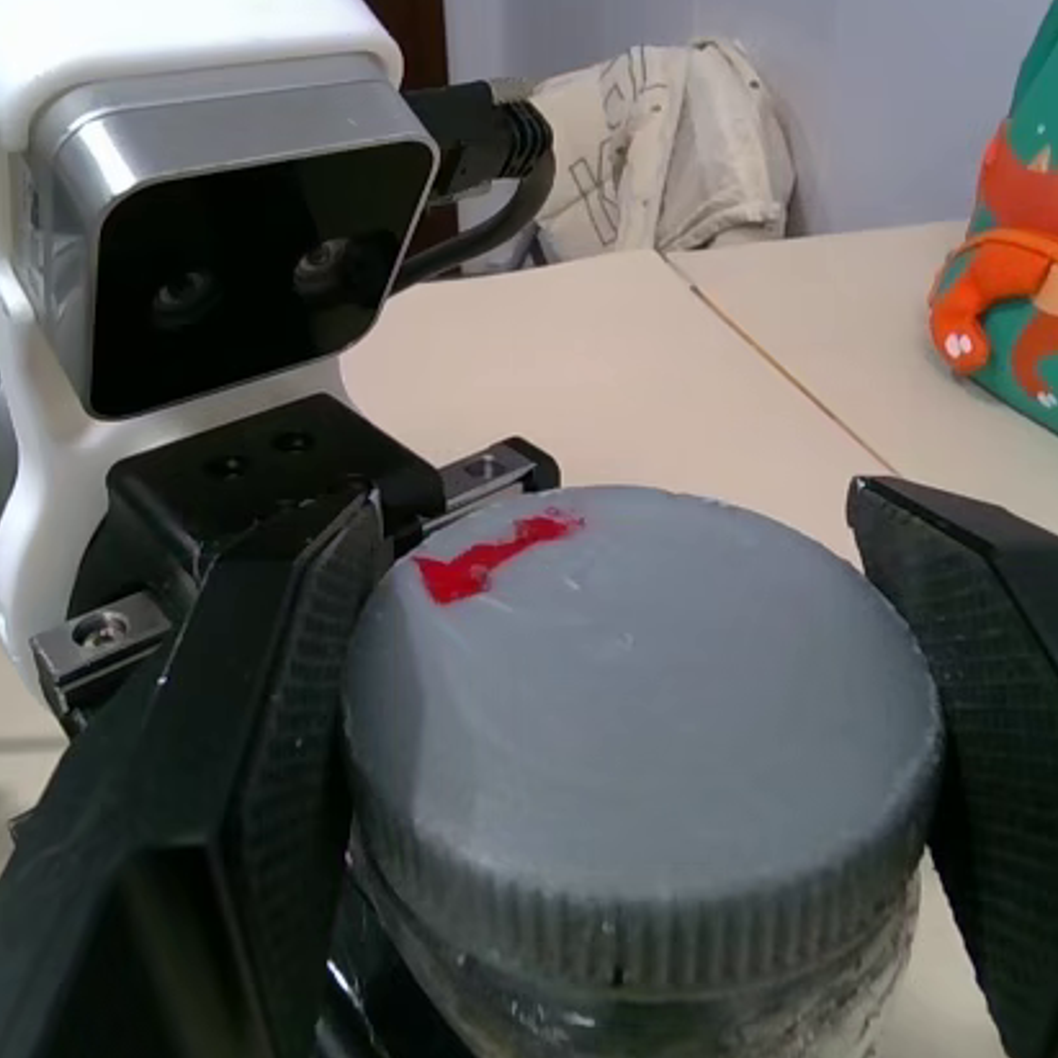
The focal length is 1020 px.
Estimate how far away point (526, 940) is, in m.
0.07
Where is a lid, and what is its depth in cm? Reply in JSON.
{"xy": [647, 724], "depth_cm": 7.3}
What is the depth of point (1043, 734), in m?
0.07
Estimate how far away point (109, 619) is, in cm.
13.0
